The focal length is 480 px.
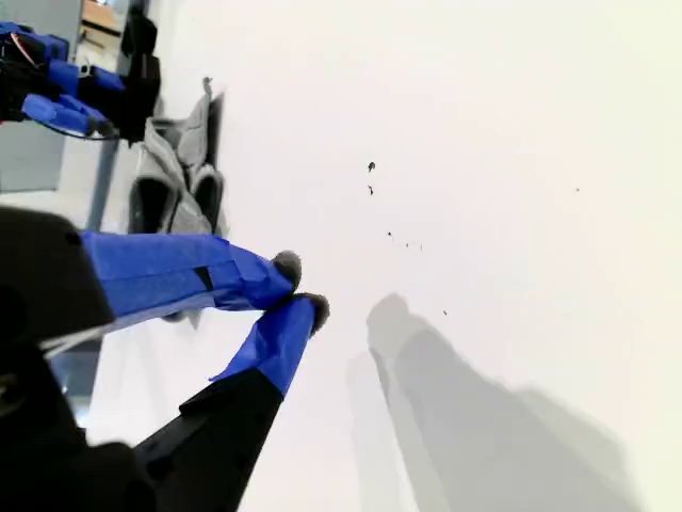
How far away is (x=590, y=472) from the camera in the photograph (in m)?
0.097

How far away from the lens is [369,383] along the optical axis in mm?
161

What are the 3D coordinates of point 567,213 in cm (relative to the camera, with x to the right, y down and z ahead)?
(5.0, -0.9, 10.9)

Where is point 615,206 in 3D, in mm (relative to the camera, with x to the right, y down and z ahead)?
(56, -10, 100)

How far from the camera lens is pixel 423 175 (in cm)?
15.2

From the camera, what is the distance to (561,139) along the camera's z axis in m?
0.112

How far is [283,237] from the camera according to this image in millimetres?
231

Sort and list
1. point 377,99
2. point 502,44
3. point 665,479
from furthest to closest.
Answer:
point 377,99 → point 502,44 → point 665,479

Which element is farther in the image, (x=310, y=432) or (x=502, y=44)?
(x=310, y=432)

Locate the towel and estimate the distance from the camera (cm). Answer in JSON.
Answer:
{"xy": [176, 172], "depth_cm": 36.3}

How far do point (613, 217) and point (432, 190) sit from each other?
57 millimetres

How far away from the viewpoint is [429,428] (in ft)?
0.444

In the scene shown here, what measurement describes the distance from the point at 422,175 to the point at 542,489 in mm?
91

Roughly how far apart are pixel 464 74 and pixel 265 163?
0.472ft

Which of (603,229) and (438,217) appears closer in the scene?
(603,229)

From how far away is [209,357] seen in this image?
0.996ft

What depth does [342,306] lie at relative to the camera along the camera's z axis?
0.180m

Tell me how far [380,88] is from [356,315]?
0.275 feet
